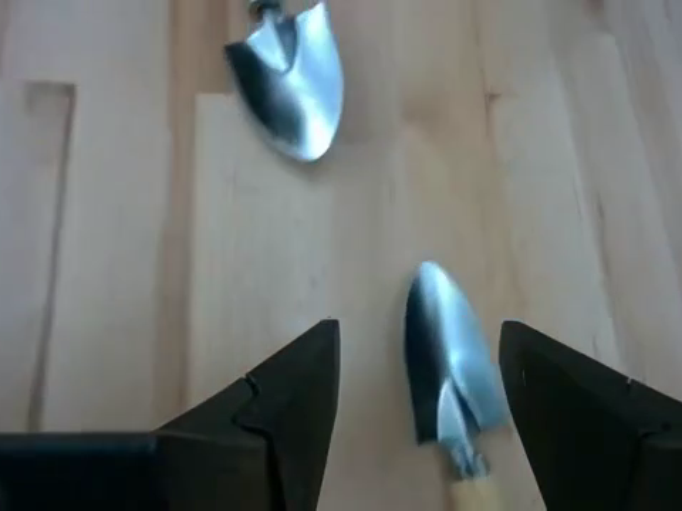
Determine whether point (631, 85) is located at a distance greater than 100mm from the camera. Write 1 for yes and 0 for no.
1

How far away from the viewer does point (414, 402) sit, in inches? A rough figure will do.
7in.

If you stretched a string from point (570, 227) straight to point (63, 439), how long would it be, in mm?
215mm.

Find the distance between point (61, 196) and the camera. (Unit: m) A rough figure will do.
0.17m.

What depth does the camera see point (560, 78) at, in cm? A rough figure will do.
23cm.

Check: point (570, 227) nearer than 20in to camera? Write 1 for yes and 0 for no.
1

